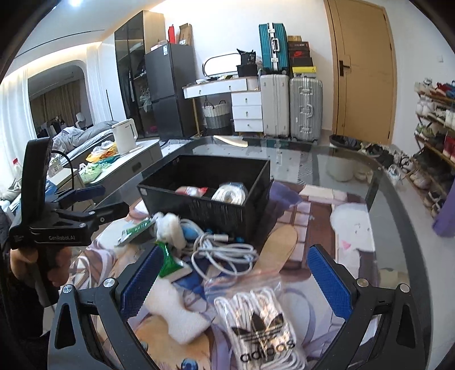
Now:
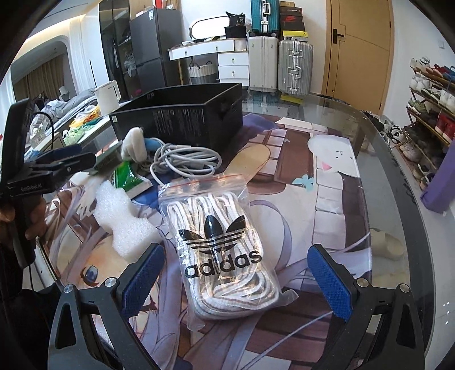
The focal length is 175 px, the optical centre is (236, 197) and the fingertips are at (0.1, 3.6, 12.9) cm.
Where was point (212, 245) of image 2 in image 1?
[258, 337]
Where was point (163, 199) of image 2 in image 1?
[210, 293]
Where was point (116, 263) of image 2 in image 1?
[163, 339]
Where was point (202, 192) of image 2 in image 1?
[244, 288]
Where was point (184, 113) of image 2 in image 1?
[222, 209]
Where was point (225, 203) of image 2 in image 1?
[266, 301]
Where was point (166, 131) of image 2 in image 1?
[202, 218]
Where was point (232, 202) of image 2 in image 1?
[271, 300]
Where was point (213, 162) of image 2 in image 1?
[250, 255]
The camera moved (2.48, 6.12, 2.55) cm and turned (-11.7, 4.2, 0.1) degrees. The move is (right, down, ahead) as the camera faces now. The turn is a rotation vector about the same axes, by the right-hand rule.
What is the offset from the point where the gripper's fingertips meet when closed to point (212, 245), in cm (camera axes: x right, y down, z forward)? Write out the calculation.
In image 1: (258, 337)
Lens distortion: too large to triangulate
Depth by eye ~ 10.5 cm
Right of the camera = (x - centre x) * depth / focal length = (212 - 236) * 10.5 / 175 = -1.4 cm
Down from the camera = (y - centre y) * depth / focal length = (245 - 197) * 10.5 / 175 = 2.9 cm
Offset = (right, down, depth) - fingertips = (-1.4, 2.9, 10.5) - (0.1, 3.6, 12.9) = (-1.5, -0.7, -2.4) cm
Between the fingers? maybe
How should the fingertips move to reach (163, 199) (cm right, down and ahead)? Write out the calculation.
In image 1: (210, 293)
Lens distortion: too large to triangulate
Depth by eye ~ 14.2 cm
Right of the camera ~ -6.2 cm
Down from the camera ~ 0.2 cm
Offset = (right, down, depth) - fingertips = (-6.2, 0.2, 14.2) - (0.1, 3.6, 12.9) = (-6.3, -3.4, 1.3) cm
Between the fingers? no
